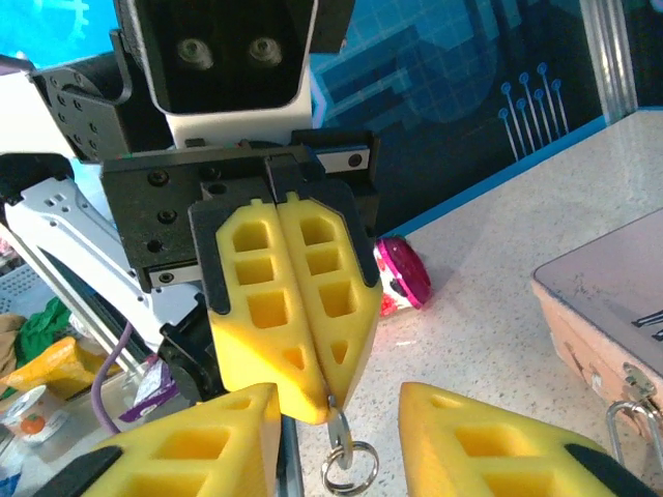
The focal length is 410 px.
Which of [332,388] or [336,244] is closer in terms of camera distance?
[332,388]

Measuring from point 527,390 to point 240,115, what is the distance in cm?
32.2

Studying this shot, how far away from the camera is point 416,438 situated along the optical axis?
73mm

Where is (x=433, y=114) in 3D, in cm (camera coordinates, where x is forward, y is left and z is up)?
(71.3, -17.7, 24.4)

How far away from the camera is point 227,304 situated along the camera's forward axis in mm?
108

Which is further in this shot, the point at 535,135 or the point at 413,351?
the point at 535,135

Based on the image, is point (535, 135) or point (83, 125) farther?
point (535, 135)

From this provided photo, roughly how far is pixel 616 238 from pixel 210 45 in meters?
0.333

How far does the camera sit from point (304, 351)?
105 mm

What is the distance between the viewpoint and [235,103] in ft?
0.405

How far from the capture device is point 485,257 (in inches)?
21.02

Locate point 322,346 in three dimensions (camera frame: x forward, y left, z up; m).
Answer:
(0.108, 0.003, -0.025)

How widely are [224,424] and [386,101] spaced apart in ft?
2.277

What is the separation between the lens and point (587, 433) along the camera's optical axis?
28.7 centimetres

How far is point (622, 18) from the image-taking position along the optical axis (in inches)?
26.70

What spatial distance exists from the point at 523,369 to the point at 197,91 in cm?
35.4

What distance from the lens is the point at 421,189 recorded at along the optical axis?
2.486 feet
